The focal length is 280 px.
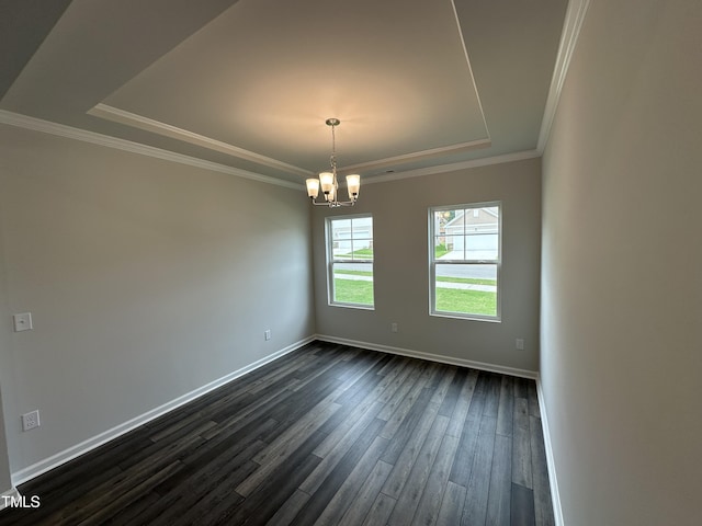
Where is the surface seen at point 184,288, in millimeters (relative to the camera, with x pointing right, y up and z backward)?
(-1801, -279, -3084)

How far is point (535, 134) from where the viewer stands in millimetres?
2656

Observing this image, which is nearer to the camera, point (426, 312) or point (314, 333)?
point (426, 312)

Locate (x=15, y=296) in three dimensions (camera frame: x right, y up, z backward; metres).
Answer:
(-2.41, -0.24, -2.05)

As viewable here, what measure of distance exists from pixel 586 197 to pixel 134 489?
127 inches

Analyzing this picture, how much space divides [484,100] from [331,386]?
3150 millimetres

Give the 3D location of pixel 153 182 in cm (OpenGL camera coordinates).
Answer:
(-196, 80, -282)

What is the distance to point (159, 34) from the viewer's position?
1.34 m

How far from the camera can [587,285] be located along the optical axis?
117 centimetres

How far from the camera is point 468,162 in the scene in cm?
350

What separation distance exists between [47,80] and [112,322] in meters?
1.87

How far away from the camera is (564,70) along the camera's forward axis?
1.59 m

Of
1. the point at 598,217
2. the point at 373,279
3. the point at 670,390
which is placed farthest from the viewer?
the point at 373,279

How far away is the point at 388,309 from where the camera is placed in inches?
167

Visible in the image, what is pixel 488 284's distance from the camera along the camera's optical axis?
3.62 m

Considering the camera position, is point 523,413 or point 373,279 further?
point 373,279

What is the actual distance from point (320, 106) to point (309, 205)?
8.82 ft

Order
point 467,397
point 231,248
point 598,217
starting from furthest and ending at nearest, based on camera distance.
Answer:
point 231,248 > point 467,397 > point 598,217

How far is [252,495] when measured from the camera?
1914 mm

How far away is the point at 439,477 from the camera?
201cm

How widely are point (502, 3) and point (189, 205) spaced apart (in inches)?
123

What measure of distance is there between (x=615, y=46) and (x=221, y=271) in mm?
3587

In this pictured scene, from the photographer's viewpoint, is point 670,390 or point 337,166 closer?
point 670,390
